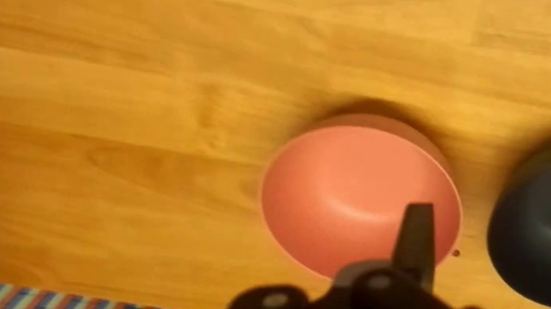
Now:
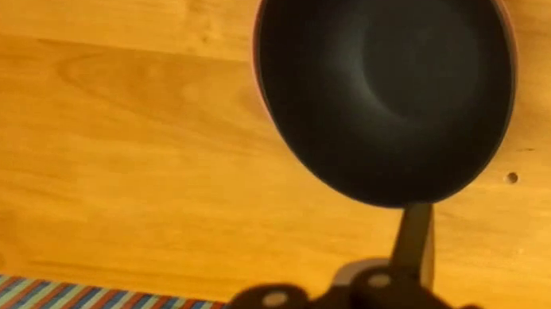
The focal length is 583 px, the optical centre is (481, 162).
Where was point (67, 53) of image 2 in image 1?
[93, 145]
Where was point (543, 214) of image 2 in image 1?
[478, 278]
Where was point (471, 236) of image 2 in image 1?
hidden
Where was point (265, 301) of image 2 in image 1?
on the gripper
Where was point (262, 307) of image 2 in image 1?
on the gripper
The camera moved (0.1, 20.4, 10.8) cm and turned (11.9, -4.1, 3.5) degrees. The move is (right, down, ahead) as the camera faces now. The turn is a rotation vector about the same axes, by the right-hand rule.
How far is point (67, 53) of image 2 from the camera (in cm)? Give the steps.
In image 1: (93, 145)
Lens distortion: small
Without the rotation = (93, 145) rotated by (-11.9, 4.1, -3.5) degrees = (147, 287)
Disparity in y = 287 - 53 = 234 px
Pixels from centre = 287 - 162 = 125 px
Depth = (focal length * move down - pixels from centre * move ahead) / disparity = (583 * 20.4 - 125 * 10.8) / 234 = (11893.2 - 1350) / 234 = 10543.2 / 234 = 45.1 cm
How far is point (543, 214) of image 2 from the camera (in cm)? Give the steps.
In image 1: (478, 278)
Lens distortion: small
Without the rotation = (478, 278) rotated by (-11.9, 4.1, -3.5) degrees = (533, 410)
Disparity in y = 410 - 214 = 196 px
Pixels from centre = 410 - 162 = 248 px
Depth = (focal length * move down - pixels from centre * move ahead) / disparity = (583 * 20.4 - 248 * 10.8) / 196 = (11893.2 - 2678.4) / 196 = 9214.8 / 196 = 47.0 cm
